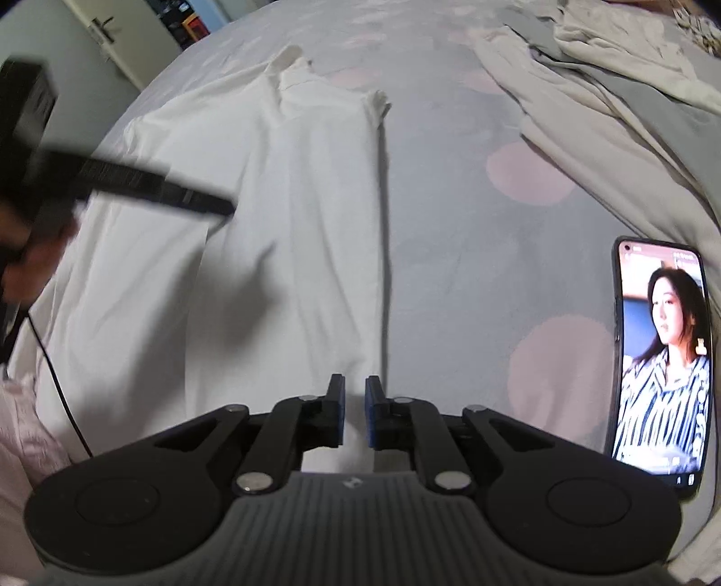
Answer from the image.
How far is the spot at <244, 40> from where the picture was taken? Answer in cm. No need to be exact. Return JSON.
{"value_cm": 74}
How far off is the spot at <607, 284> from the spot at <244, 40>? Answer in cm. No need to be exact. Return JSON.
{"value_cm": 107}
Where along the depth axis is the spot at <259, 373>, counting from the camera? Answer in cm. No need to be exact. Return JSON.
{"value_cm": 23}
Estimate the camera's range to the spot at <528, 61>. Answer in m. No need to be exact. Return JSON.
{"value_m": 0.27}
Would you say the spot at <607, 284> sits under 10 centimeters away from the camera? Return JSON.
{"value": false}
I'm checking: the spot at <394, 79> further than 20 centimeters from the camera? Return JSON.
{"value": true}
